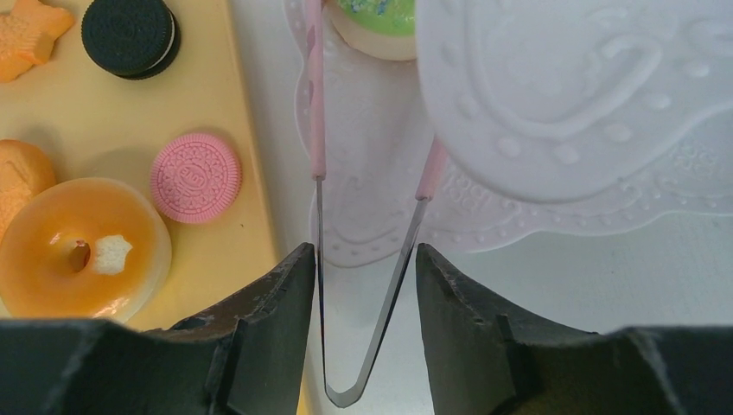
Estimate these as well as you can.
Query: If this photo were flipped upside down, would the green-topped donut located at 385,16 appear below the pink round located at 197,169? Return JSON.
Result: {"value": "yes"}
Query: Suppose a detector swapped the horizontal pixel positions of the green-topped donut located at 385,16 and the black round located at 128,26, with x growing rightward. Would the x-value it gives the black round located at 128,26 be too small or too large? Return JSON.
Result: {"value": "too large"}
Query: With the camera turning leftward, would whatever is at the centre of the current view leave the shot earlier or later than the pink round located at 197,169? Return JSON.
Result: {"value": "earlier"}
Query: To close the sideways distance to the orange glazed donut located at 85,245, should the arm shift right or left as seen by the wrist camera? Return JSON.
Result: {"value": "left"}
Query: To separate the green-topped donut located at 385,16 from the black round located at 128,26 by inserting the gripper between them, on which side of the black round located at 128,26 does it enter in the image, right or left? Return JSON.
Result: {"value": "right"}
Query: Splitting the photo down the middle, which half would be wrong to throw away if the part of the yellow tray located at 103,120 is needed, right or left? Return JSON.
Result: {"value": "left"}
